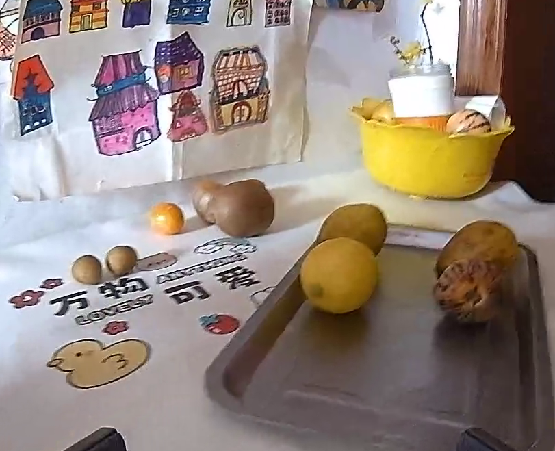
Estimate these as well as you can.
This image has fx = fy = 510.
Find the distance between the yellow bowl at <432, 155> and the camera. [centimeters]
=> 57.3 centimeters.
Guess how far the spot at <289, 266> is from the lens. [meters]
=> 0.461 meters.
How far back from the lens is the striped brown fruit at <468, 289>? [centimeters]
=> 34.9 centimeters.
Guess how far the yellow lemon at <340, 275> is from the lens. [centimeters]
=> 36.1 centimeters.
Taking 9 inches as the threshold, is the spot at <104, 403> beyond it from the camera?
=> Yes.
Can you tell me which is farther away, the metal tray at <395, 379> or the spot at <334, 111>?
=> The spot at <334, 111>.
